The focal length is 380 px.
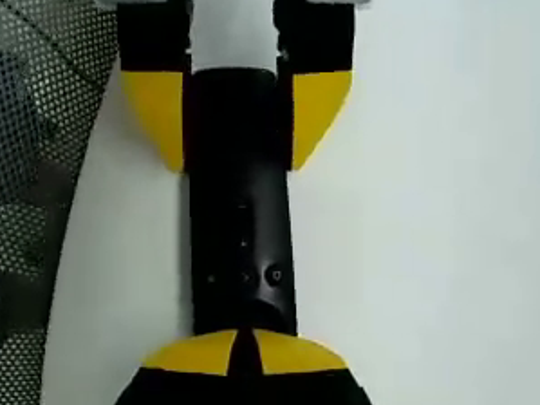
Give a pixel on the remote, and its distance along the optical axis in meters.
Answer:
[239, 223], 0.137 meters

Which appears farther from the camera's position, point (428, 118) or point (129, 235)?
point (428, 118)

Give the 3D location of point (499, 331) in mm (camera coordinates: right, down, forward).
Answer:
(109, 64, 150)

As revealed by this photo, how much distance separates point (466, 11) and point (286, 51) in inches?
6.01

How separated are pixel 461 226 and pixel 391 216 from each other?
0.120ft

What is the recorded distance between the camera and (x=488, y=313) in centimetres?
15.1

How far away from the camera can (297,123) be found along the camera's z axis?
0.132 metres

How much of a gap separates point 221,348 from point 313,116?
0.266 ft

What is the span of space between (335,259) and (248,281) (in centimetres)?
3.8

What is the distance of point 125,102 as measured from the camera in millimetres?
157

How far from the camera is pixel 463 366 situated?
0.476ft

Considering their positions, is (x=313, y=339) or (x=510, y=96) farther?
(x=510, y=96)

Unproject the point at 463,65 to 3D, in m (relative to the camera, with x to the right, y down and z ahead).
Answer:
(0.107, -0.071, 0.179)

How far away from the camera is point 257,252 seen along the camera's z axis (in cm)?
13.6

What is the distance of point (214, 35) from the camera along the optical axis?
168 mm

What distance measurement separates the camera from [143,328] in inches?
5.44

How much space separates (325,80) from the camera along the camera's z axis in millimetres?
119

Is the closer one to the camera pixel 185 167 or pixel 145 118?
pixel 145 118
